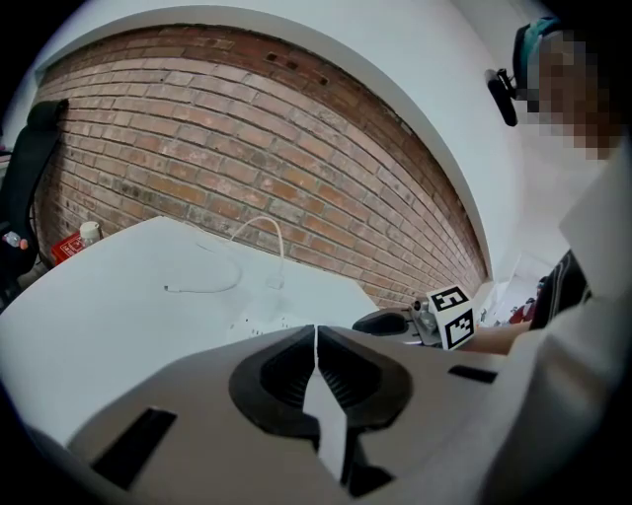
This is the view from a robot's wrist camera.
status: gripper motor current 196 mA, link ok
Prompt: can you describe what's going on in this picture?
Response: it's a fisheye view from a gripper over a white table with a white cable lying on it. behind the table is a brick wall under a white arch, with a black chair off to the left. a person with a blurred face is on the right, near another gripper with a patterned cube attached.

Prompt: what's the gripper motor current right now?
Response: the gripper motor current is 196 mA.

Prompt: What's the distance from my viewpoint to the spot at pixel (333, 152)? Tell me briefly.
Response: 44.5 centimeters, roughly.

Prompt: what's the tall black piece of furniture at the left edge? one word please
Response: chair

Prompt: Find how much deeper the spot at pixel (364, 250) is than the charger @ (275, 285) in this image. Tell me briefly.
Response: Depth difference is 27.2 centimeters.

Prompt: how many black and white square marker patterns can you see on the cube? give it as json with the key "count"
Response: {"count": 2}

